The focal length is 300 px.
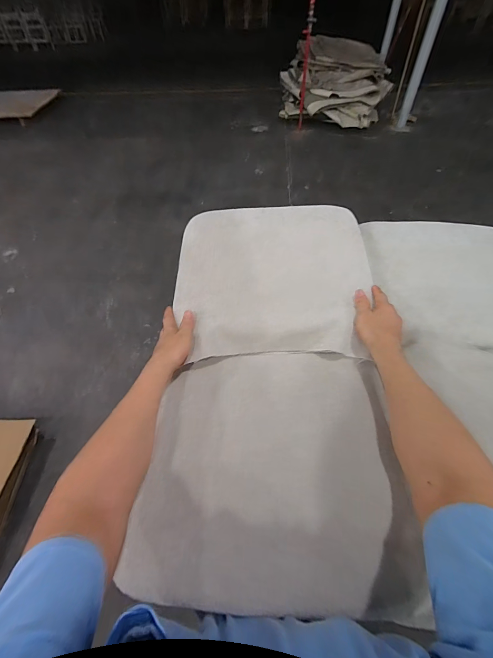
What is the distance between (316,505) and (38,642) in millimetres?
323

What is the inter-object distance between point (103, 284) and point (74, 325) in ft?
1.334

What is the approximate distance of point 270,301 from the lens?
2.012ft

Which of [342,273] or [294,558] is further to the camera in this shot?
[342,273]

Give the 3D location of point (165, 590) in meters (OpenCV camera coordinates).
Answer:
(-0.105, 0.338, 0.386)

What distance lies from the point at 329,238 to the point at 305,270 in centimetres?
11.2

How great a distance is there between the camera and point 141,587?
39.5cm

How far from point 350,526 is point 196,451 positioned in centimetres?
24.6

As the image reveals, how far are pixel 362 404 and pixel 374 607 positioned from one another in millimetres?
264

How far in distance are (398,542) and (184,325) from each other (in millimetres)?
468

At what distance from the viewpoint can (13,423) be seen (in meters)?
1.483

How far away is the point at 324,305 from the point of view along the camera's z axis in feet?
1.928

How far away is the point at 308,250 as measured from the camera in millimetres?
660

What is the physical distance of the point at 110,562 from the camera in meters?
0.311

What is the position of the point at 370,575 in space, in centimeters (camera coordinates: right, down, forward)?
(15.3, 30.6, 37.0)

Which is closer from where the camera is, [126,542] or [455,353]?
[126,542]

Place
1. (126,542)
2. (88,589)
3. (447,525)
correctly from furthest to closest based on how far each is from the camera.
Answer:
(126,542) > (447,525) > (88,589)

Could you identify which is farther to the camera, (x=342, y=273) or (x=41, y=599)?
(x=342, y=273)

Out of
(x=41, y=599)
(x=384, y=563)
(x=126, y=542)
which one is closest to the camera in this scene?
(x=41, y=599)

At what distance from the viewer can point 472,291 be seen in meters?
0.689

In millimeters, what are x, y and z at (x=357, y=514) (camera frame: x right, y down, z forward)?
(153, 255, 410)

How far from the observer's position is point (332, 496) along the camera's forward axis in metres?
0.428

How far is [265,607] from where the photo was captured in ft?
1.186
